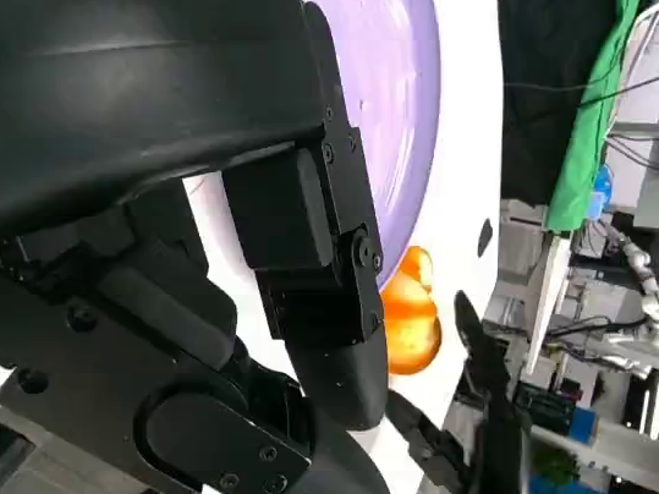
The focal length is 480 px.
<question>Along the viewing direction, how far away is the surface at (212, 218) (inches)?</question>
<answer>Approx. 8.0 inches</answer>
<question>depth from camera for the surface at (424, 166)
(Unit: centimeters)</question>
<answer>Approx. 30.1 centimeters</answer>
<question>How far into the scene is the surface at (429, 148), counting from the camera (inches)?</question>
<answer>Approx. 11.8 inches</answer>
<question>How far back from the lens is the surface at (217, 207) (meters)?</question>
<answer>Approx. 0.204 meters</answer>
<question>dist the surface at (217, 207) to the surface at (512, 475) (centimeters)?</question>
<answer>Approx. 25.7 centimeters</answer>
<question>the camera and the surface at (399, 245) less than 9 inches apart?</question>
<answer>No</answer>
